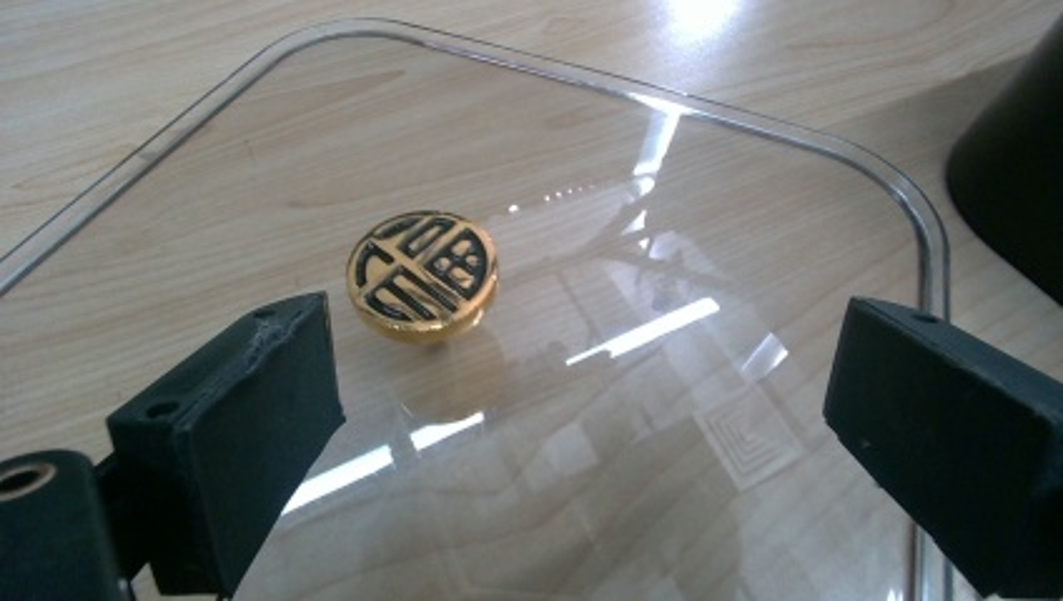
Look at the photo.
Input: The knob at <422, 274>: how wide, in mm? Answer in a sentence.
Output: The real-world width of the knob at <422, 274> is close to 33 mm.
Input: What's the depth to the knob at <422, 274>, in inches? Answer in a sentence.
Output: Seen from the camera, the knob at <422, 274> lies at a depth of 4.7 in.
